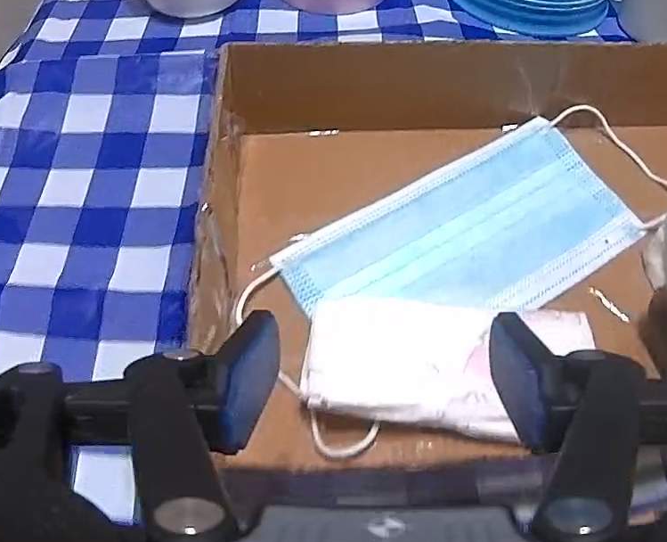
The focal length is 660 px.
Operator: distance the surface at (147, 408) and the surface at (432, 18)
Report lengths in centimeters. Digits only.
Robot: 40.9
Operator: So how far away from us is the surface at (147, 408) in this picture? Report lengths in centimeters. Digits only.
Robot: 8.8
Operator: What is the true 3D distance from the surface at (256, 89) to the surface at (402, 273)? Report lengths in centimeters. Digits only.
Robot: 12.4
